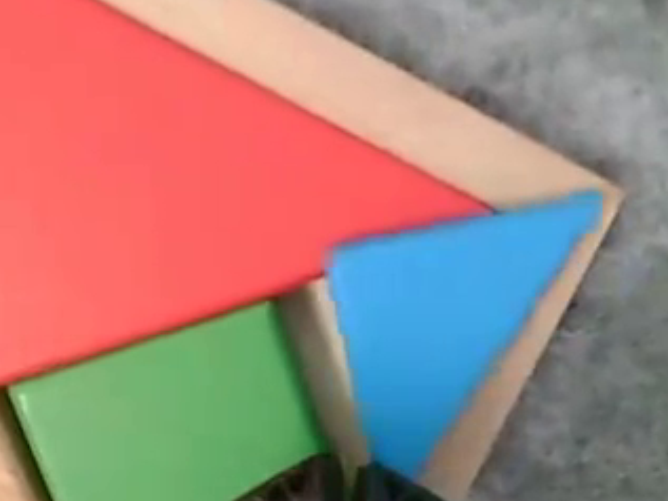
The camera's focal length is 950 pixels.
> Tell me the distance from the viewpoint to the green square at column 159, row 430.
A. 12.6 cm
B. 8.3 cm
A. 12.6 cm
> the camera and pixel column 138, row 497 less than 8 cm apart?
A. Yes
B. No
B. No
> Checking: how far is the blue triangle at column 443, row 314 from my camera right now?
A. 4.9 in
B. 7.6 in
A. 4.9 in
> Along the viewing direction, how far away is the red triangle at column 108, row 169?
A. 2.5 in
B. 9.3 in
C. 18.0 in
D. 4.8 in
D. 4.8 in
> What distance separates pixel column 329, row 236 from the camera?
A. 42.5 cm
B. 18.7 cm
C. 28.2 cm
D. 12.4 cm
D. 12.4 cm
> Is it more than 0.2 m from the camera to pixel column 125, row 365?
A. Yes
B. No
B. No
